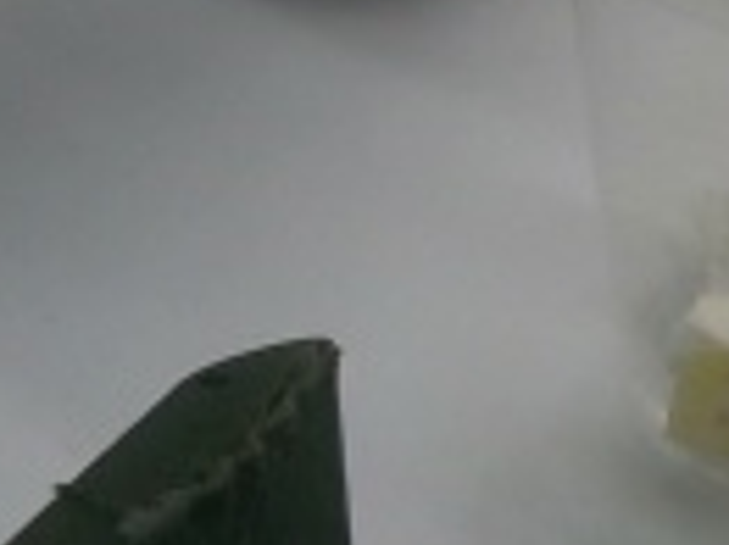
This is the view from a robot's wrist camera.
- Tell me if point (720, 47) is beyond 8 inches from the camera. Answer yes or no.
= No
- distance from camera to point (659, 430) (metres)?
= 0.174
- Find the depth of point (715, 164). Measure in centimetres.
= 11.7
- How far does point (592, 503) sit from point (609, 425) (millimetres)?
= 14
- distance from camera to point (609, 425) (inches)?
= 7.1
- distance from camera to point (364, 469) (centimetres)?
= 18.3
